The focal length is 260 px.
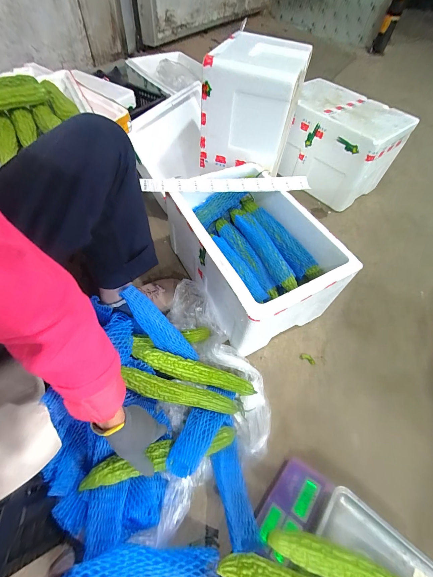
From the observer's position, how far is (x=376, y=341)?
737mm

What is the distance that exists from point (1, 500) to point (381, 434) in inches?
28.11

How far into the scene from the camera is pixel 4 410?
0.376 m

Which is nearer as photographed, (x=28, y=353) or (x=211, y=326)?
(x=28, y=353)

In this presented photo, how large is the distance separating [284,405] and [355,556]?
27.0cm

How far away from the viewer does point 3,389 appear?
39.0 cm

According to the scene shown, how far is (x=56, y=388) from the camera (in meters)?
0.355

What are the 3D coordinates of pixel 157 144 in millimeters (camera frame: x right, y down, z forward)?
(-198, -478, 855)

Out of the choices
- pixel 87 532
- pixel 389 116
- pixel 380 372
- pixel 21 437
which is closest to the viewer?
pixel 21 437

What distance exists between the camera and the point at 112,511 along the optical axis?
17.14 inches

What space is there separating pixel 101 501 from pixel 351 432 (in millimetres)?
532

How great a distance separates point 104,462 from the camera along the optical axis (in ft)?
1.525

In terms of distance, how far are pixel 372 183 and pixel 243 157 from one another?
0.659 meters

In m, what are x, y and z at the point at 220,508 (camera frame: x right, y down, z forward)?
(0.008, 0.428, 0.501)

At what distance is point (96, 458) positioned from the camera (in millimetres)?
481

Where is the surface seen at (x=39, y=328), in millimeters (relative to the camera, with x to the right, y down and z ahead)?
(-191, 43, 278)

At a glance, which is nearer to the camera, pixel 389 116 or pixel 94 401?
pixel 94 401

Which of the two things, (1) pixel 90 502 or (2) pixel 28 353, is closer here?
(2) pixel 28 353

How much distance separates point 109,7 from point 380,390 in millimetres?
1851

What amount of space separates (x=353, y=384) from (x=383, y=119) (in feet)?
3.106

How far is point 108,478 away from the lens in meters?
0.451

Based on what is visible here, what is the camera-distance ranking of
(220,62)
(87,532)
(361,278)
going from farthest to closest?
(361,278), (220,62), (87,532)

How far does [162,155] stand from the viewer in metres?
0.868
